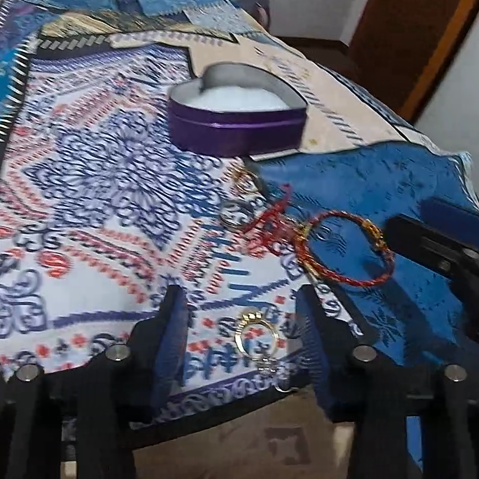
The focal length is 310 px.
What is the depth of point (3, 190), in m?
0.139
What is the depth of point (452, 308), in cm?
16.1
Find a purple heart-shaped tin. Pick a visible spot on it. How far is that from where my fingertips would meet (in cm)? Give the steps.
Where the fingertips would meet: pixel (240, 296), depth ≈ 13.1 cm
Purple heart-shaped tin: pixel (238, 116), depth ≈ 19.3 cm
Forward = object depth − fingertip depth = 19.3 − 13.1 = 6.2 cm
Right of the fingertips ≈ -0.1 cm
Down from the fingertips ≈ -9.8 cm
Straight-line distance = √(forward² + right² + down²) = √(6.2² + (-0.1)² + (-9.8)²) = 11.6 cm
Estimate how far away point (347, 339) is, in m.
0.084
